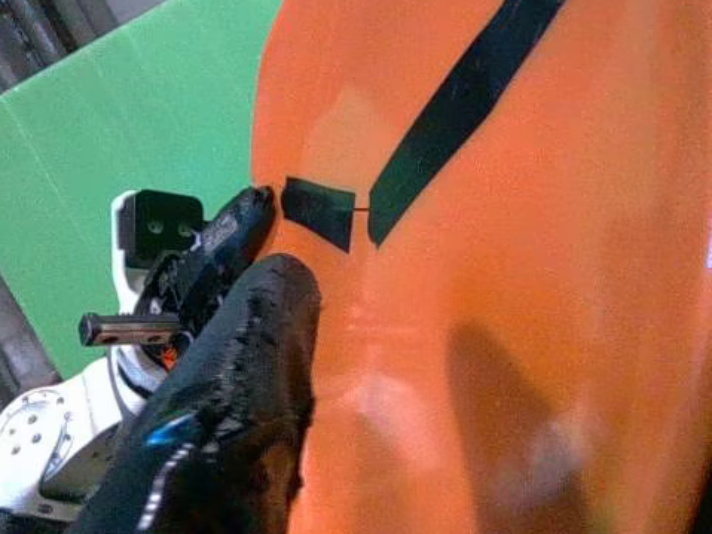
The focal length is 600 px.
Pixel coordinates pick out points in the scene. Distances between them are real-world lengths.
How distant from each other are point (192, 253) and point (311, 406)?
21.2cm

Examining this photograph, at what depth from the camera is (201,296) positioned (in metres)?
0.270

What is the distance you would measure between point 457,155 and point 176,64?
0.464 metres

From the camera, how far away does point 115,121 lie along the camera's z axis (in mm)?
520

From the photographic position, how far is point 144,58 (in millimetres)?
522

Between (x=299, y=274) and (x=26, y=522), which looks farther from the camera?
(x=26, y=522)

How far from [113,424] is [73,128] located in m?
0.316

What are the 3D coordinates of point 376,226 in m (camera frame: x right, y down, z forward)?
(0.006, -0.011, 0.161)

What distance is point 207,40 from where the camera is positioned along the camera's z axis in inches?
20.64

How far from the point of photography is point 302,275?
0.313ft

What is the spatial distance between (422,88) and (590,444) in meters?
0.094

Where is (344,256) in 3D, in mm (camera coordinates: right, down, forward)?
(-4, -3, 184)

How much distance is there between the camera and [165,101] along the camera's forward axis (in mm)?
523

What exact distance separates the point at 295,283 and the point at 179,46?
496 millimetres

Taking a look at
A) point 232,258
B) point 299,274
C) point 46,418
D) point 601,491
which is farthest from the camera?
point 46,418

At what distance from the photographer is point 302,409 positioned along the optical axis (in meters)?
0.071

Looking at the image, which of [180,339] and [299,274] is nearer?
[299,274]

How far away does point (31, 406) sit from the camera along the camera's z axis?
0.331 m

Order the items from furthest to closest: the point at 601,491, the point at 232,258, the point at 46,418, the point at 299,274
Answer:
the point at 46,418
the point at 232,258
the point at 299,274
the point at 601,491

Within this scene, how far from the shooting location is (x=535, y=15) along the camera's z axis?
0.094 meters

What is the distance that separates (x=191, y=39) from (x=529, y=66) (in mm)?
489

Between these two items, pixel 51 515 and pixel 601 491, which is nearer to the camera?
pixel 601 491

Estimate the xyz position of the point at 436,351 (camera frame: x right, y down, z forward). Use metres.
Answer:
(0.016, 0.017, 0.122)
